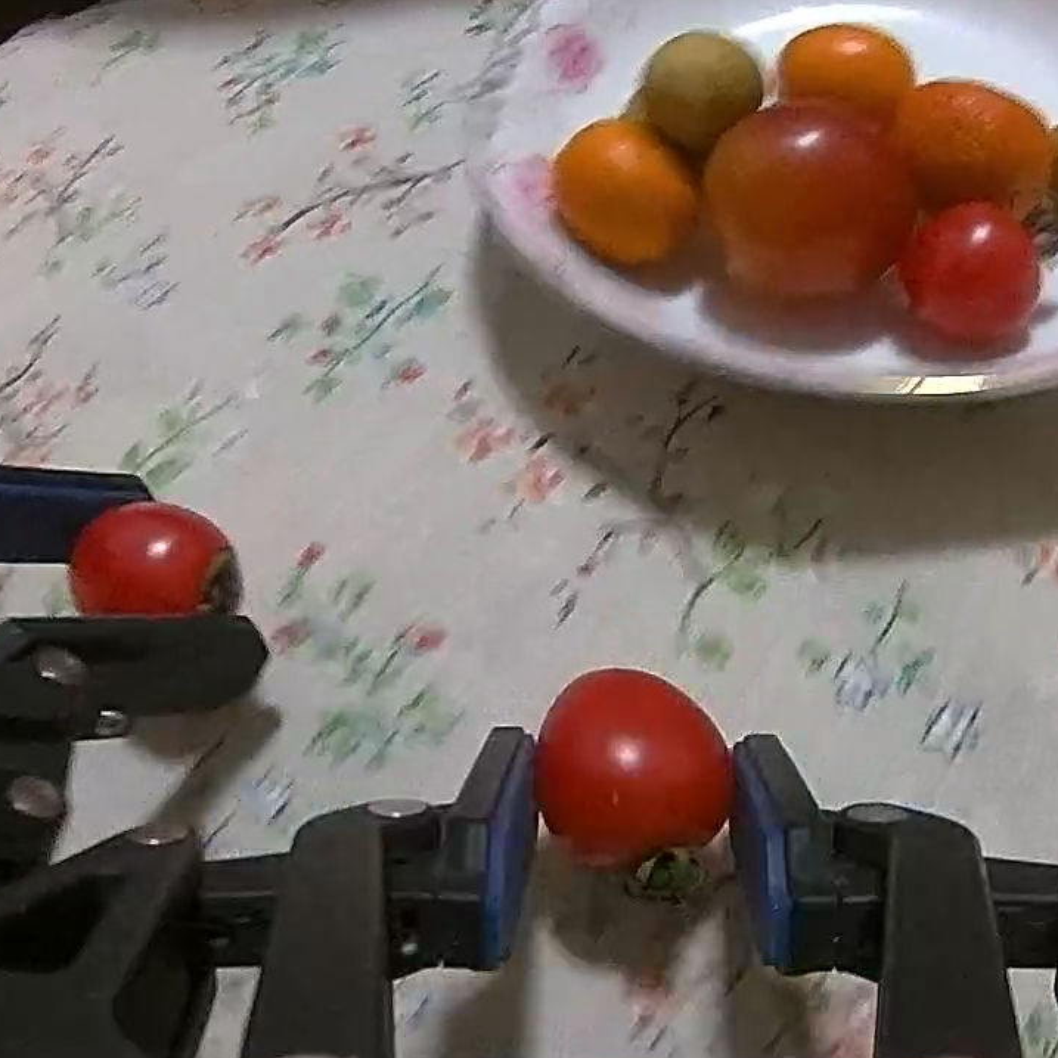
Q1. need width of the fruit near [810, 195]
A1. Looks like 4 cm.

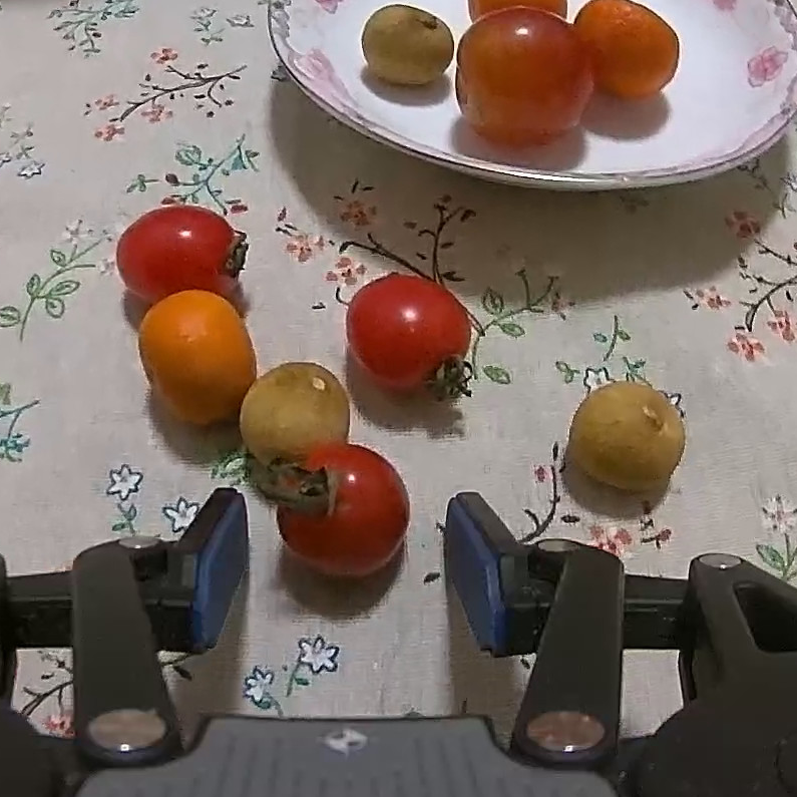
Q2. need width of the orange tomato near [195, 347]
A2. Looks like 3 cm.

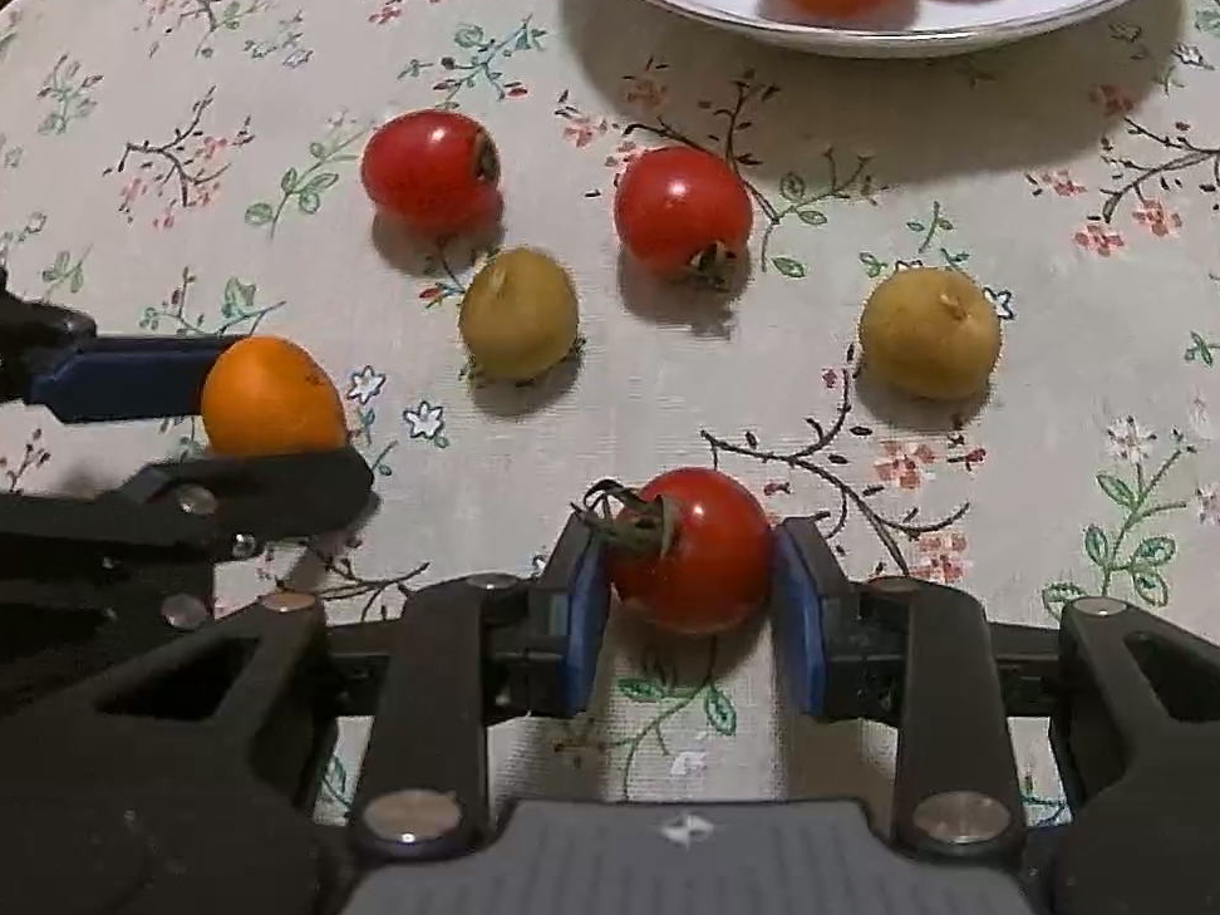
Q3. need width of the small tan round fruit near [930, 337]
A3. Looks like 3 cm.

